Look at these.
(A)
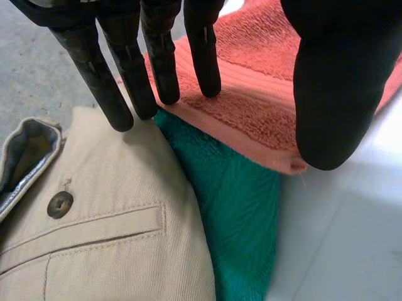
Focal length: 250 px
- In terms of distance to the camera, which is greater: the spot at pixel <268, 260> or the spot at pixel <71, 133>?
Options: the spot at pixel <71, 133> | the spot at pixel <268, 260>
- the spot at pixel <71, 133>
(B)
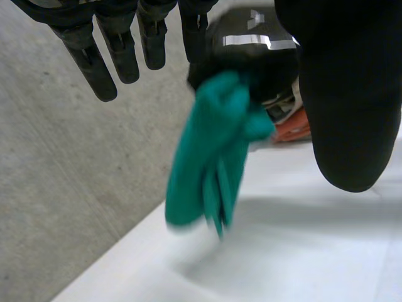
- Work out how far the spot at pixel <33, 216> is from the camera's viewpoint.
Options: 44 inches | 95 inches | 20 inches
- 20 inches
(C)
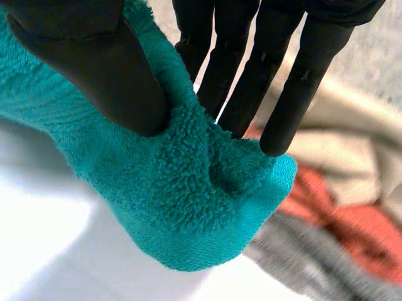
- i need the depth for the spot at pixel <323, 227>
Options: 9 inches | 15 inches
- 9 inches
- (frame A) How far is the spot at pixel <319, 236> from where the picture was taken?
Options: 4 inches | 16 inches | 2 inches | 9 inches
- 4 inches
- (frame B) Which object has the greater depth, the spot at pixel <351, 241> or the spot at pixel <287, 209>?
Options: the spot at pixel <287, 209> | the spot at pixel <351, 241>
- the spot at pixel <287, 209>
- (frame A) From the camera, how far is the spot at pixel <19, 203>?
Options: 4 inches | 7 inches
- 7 inches
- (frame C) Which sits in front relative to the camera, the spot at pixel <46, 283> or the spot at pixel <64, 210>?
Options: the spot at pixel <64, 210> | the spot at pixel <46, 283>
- the spot at pixel <46, 283>
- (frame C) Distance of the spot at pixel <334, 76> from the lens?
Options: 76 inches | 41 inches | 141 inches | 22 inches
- 22 inches
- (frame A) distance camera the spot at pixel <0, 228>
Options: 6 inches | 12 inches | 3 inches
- 6 inches
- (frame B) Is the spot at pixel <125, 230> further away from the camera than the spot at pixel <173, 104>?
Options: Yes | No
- No
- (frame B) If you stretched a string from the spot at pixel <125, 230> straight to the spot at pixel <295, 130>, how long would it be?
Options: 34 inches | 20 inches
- 20 inches
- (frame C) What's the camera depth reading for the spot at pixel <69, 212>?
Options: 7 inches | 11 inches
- 7 inches
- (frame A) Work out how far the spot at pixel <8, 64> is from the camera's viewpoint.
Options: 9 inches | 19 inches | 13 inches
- 19 inches
